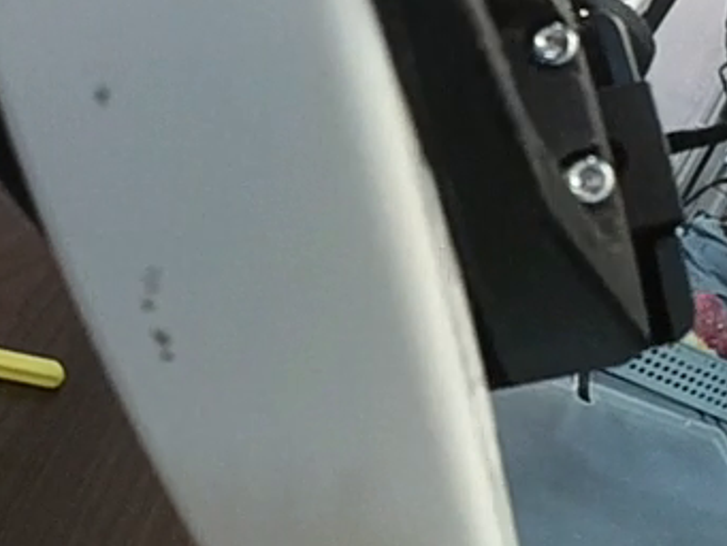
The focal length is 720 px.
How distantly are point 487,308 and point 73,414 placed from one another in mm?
442

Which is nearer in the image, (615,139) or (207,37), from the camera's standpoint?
(207,37)

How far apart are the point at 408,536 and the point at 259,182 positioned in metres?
0.032

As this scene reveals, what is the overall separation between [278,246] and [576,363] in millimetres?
59

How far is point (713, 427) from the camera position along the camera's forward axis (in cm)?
84.6

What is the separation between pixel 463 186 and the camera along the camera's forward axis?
0.058 meters

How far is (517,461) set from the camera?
24.42 inches

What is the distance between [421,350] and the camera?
0.167 feet

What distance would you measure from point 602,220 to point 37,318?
518 millimetres

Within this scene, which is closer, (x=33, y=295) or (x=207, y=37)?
(x=207, y=37)

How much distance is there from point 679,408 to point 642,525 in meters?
0.312

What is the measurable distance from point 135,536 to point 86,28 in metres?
0.402

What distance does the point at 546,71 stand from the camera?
0.324 ft

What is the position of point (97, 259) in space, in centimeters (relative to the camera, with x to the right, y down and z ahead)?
(-1.9, -0.1, 5.0)

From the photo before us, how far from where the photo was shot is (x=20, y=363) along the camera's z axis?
17.66 inches

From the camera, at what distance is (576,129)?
0.324 feet

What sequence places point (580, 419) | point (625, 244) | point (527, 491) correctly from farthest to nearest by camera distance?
1. point (580, 419)
2. point (527, 491)
3. point (625, 244)

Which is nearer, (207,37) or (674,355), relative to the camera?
(207,37)

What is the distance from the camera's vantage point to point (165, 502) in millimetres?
422

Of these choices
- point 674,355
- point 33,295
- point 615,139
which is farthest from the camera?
point 674,355

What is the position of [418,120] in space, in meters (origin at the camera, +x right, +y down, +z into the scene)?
(0.004, -0.011, 0.050)

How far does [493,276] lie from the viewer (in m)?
0.071

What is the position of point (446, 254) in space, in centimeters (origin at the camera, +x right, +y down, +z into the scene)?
(0.7, -0.2, 6.0)
